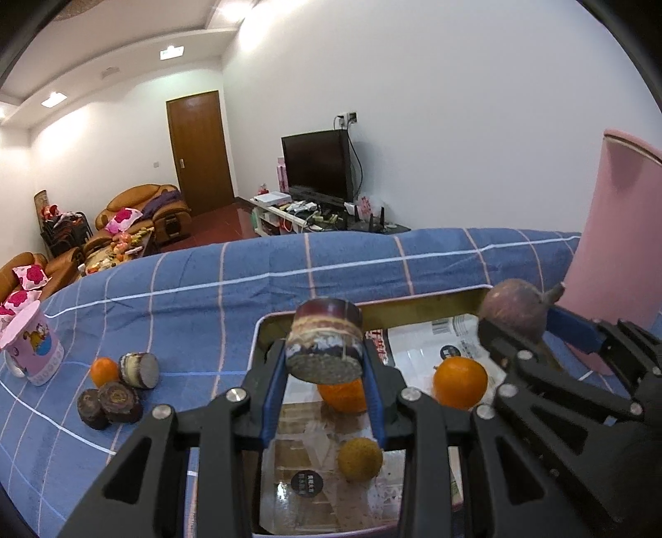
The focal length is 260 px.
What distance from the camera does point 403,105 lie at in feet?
3.28

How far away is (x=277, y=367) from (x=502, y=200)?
3.587 feet

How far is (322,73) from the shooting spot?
1.32m

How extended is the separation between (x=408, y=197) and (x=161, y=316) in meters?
1.28

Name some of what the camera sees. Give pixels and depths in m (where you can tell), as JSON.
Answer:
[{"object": "small orange", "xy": [104, 371]}, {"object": "pink cup", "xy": [31, 346]}, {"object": "cut sugarcane segment", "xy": [325, 346], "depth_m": 0.098}, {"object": "tin tray", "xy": [265, 331], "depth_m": 0.184}, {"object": "blue checked cloth", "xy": [207, 290], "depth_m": 0.234}]

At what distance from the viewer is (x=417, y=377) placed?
175 millimetres

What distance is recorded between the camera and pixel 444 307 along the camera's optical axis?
0.20m

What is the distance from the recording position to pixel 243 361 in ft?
0.67

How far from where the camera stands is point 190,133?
3.11 metres

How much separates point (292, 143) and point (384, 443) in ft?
6.49

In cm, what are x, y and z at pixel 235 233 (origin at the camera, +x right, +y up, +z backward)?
(-103.6, 58.6, -281.4)

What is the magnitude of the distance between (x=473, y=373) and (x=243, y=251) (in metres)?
0.23

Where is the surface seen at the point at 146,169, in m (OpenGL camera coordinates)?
(-2.752, 1.765, -2.930)

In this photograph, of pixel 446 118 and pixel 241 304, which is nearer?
pixel 241 304

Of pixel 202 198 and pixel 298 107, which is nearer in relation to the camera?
pixel 298 107

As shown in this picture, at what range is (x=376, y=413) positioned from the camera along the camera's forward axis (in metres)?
0.07

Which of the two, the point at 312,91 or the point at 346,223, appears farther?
the point at 312,91

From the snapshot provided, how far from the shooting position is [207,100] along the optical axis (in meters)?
3.00
